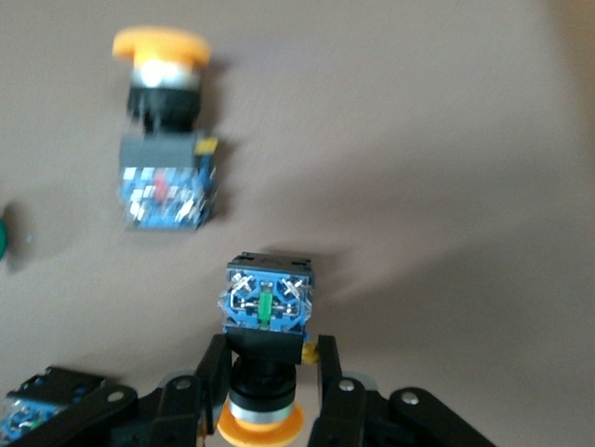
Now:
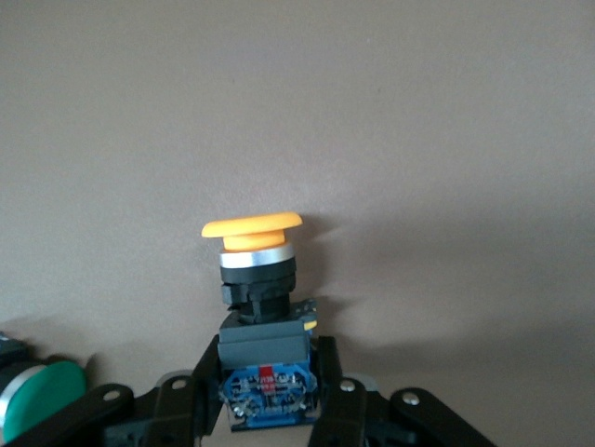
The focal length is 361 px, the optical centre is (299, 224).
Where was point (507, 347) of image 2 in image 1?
[388, 152]
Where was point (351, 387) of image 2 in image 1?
on the gripper
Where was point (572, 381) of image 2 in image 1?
[438, 174]
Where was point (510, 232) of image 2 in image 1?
[390, 49]
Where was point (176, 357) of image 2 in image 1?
[94, 196]
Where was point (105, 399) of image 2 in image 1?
on the gripper
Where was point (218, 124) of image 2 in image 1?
out of view
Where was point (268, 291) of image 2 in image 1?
[170, 98]
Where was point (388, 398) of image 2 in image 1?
on the gripper
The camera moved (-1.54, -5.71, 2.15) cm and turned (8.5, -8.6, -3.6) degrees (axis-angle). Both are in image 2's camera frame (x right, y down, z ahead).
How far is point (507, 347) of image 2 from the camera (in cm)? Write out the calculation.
Match in image 1: (388, 152)
Lens distortion: small
Without the rotation = (388, 152) rotated by (-8.5, 8.6, 3.6) degrees = (449, 212)
Shift in y = 212 - 347 = -135 px
Pixels from centre = 212 - 224 = -12 px
Depth = (focal length * move down - pixels from centre * move ahead) / shift = (361 * (-5.71) - (-12) * 2.15) / (-135) = (-2061.31 - (-25.8)) / (-135) = -2035.51 / (-135) = 15.1 cm
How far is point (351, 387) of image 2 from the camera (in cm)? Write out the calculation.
Match in image 1: it moves with the camera, so can't triangulate
Depth ≈ 11.4 cm
